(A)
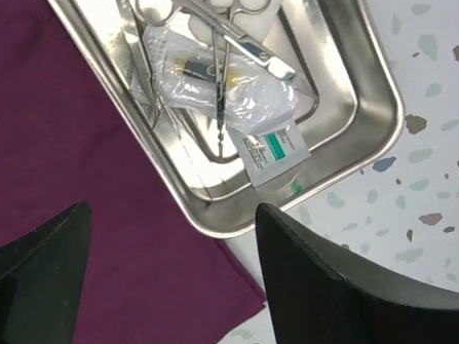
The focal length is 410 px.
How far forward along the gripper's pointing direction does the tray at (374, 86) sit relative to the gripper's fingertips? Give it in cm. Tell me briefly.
Roughly 13.2 cm.
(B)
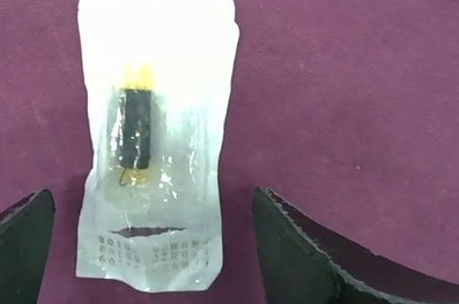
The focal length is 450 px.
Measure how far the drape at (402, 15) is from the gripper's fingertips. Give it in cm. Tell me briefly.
It's 10.3 cm.
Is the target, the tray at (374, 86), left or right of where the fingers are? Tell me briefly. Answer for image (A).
Right, I think.
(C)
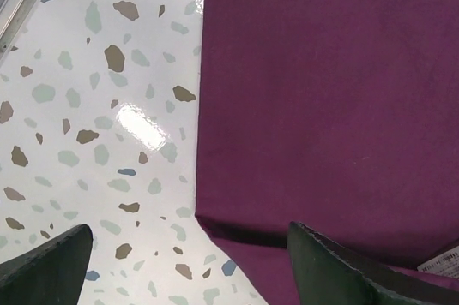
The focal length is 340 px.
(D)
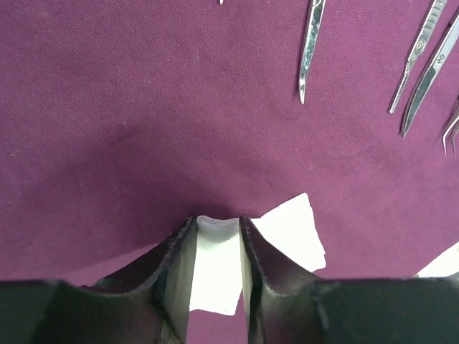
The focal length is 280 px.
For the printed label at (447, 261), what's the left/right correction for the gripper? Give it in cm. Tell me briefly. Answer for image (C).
Approximately 20.5 cm to the right.
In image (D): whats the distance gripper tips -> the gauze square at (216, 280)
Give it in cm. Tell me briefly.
My estimate: 4.7 cm.
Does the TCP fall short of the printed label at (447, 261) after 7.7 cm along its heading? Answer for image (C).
nope
